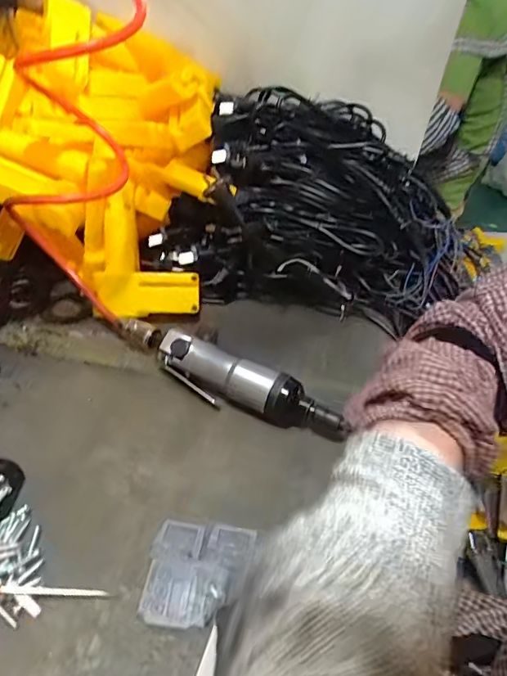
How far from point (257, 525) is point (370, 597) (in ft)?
0.716

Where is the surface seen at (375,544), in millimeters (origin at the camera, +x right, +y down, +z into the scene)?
(45, 76, 176)

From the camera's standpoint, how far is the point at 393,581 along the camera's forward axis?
0.162 m

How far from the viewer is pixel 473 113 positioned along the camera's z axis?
97.9 centimetres

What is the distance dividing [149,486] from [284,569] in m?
0.231

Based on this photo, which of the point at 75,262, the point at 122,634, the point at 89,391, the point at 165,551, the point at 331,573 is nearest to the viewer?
the point at 331,573

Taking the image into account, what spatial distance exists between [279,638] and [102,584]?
0.223 metres

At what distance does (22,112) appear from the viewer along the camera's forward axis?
548 millimetres

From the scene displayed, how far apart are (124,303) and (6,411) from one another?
6.04 inches

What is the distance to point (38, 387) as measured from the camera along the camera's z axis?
0.438m

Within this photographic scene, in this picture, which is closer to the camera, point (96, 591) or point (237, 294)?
point (96, 591)

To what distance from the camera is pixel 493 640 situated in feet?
1.372

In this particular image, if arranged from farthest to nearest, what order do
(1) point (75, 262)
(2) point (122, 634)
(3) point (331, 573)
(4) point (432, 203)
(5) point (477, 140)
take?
(5) point (477, 140), (4) point (432, 203), (1) point (75, 262), (2) point (122, 634), (3) point (331, 573)

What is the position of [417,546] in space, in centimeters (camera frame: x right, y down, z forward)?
(6.3, 8.0, 18.2)

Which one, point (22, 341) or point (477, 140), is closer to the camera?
point (22, 341)

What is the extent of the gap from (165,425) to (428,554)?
0.276 m

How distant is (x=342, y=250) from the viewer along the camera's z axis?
1.775 ft

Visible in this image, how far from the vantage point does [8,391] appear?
1.416ft

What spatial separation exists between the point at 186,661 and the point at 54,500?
149mm

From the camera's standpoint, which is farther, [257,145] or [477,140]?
[477,140]

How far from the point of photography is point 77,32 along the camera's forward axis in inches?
21.46

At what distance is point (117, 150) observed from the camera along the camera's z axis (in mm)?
456

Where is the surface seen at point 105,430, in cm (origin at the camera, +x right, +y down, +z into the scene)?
(-12.7, 7.9, 40.9)
